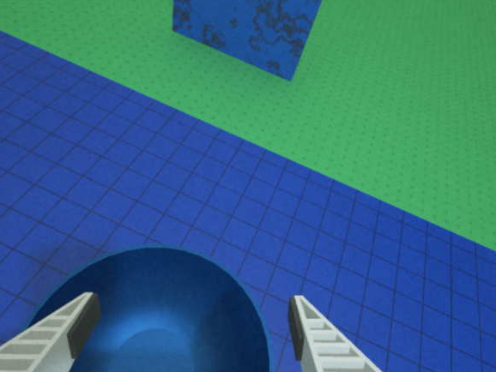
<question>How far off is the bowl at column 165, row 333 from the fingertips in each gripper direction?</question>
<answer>left: 0.040 metres, down: 0.095 metres and forward: 0.084 metres</answer>
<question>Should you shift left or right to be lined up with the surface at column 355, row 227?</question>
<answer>right</answer>
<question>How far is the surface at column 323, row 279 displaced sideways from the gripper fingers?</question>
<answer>right: 0.104 metres</answer>
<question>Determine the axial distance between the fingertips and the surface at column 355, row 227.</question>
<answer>0.207 metres</answer>
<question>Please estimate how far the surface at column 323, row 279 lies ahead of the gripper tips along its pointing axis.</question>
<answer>0.149 metres</answer>
